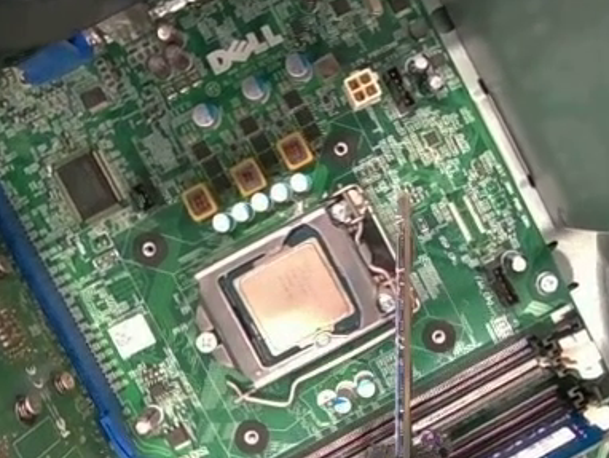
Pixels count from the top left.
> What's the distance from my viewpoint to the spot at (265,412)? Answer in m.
Around 0.227 metres.
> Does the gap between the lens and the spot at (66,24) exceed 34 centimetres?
No.
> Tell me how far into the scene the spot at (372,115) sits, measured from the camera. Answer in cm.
Around 22.2 centimetres.
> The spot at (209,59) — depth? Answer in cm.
Around 22.3 centimetres.
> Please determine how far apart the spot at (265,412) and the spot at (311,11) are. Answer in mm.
Around 142 millimetres.
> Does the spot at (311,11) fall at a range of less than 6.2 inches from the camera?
No.
